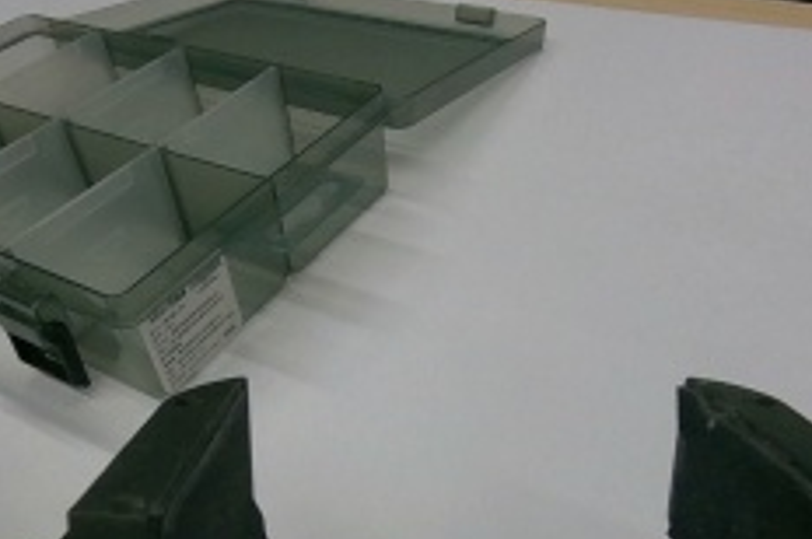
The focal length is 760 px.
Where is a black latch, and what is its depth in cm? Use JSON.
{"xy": [29, 313], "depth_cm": 21.1}
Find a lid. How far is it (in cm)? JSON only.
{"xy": [421, 47], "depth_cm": 37.5}
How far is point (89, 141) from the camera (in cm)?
26.7
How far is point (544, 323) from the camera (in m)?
0.237
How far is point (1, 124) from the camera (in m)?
0.290
